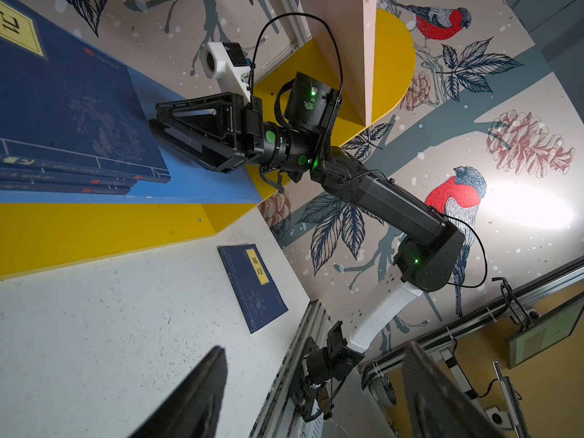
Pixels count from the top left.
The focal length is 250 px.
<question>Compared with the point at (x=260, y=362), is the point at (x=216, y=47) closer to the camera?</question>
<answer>Yes.</answer>
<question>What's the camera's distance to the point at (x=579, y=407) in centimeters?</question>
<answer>Approximately 73.4 cm.</answer>
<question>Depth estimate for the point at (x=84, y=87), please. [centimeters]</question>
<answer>Maybe 22.2 cm.</answer>
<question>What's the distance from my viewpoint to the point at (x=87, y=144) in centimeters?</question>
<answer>The point at (x=87, y=144) sits about 19.9 cm away.</answer>
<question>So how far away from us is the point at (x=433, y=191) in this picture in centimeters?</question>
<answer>It's roughly 73.9 cm from the lens.</answer>
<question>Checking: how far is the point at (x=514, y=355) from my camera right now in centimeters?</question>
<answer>Estimated at 68.5 cm.</answer>
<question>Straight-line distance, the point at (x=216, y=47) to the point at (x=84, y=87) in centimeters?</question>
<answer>About 14.8 cm.</answer>
